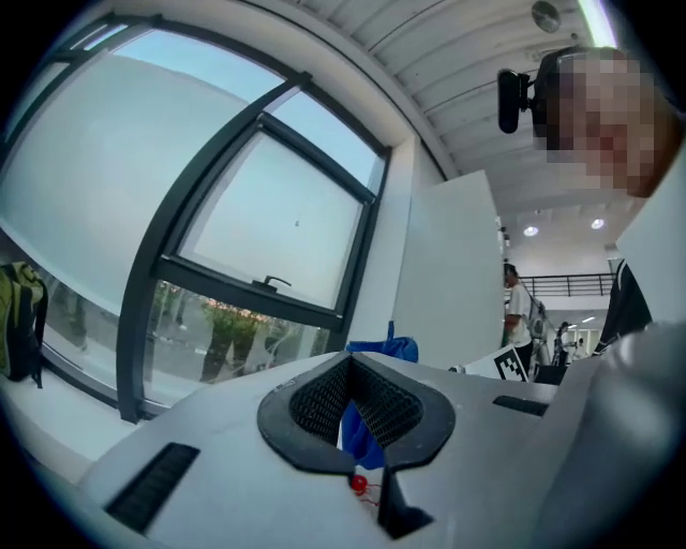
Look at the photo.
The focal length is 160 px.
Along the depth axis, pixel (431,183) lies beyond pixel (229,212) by 0.515m.
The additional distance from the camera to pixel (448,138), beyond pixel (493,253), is 0.711m.
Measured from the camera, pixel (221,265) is 0.583m away.
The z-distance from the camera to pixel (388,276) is 0.800m.
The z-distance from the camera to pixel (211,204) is 0.548m.
